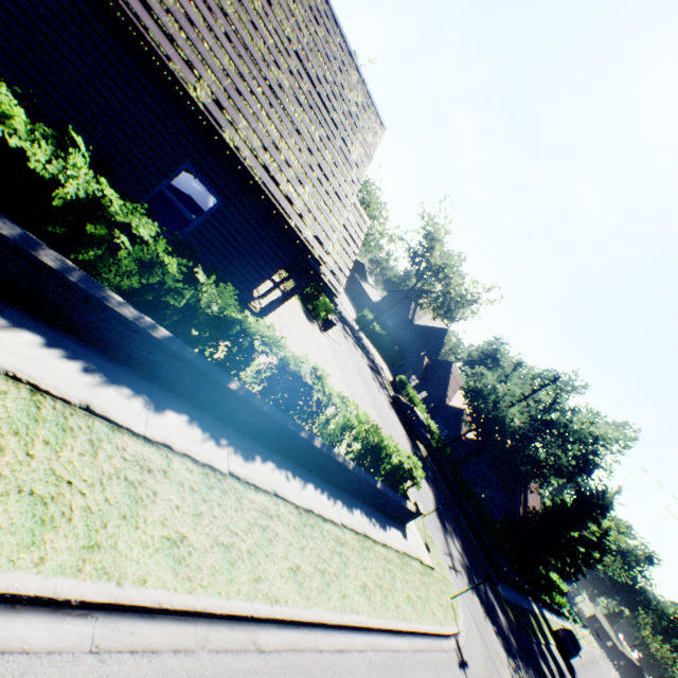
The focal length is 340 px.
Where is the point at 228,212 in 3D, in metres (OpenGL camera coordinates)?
(-2.51, 2.87, -7.68)

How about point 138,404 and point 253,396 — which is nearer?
point 138,404

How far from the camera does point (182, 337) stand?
7.79 meters

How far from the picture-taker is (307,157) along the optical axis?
859cm

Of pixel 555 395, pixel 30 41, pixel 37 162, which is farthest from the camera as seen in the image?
pixel 555 395

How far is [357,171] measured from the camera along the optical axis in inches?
412

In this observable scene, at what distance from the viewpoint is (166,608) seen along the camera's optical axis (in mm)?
3961

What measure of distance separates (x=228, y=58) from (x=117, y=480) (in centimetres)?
786

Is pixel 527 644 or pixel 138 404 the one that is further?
pixel 527 644

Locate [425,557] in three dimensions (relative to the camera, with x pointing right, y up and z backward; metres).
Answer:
(3.28, -8.30, -12.87)

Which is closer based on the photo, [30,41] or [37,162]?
[37,162]

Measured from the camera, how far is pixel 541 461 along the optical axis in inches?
1134

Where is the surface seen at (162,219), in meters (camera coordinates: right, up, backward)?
(-5.62, 3.80, -10.80)

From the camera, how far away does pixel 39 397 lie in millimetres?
4121

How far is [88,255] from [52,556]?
4.04m

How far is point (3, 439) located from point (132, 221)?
3303mm

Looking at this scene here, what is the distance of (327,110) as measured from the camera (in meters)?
9.41

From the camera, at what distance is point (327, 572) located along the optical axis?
702cm

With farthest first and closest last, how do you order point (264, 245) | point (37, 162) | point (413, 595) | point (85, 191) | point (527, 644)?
point (527, 644)
point (413, 595)
point (264, 245)
point (85, 191)
point (37, 162)

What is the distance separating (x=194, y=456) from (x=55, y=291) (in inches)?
127

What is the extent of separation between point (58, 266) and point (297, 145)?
592 cm

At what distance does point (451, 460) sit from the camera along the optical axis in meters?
29.7

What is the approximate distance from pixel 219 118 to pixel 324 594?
9.40 m
